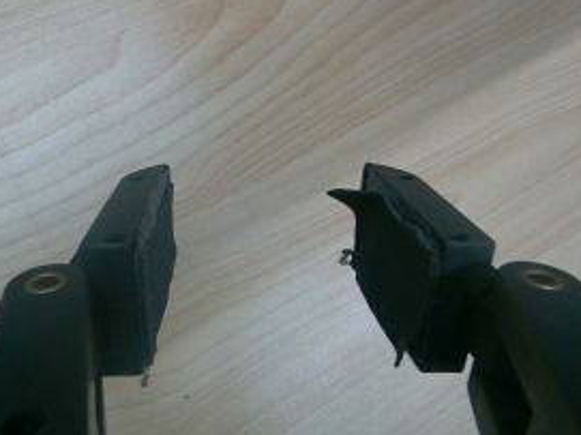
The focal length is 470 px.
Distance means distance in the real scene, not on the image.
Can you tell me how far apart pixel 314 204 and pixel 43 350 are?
0.150m

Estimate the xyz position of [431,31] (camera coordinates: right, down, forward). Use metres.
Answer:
(0.068, -0.091, 0.235)

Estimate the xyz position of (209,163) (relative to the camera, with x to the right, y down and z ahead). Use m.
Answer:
(-0.034, -0.022, 0.191)

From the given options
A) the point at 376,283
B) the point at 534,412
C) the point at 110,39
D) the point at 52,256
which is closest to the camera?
the point at 534,412

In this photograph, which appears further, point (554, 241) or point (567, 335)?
point (554, 241)

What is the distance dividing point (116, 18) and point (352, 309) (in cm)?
16.0

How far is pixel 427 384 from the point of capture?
0.198m

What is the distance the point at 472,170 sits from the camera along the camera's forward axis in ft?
0.737

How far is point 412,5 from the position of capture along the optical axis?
235mm

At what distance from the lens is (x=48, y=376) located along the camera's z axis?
0.180 feet

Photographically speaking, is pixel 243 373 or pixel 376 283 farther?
pixel 243 373

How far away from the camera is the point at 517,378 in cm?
6.8

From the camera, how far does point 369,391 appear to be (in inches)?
7.52

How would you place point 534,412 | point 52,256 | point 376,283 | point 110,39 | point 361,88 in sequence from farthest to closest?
point 361,88 → point 110,39 → point 52,256 → point 376,283 → point 534,412

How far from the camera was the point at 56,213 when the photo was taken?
17.1 centimetres

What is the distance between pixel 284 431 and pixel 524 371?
0.432 ft

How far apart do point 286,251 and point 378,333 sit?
0.166ft

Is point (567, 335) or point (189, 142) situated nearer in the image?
point (567, 335)

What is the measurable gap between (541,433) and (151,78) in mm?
180

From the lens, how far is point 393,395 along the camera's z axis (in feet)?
0.634

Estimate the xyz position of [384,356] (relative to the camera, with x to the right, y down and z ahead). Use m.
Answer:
(0.037, 0.057, 0.195)

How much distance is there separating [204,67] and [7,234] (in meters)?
0.106

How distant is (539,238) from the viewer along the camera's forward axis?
8.92 inches
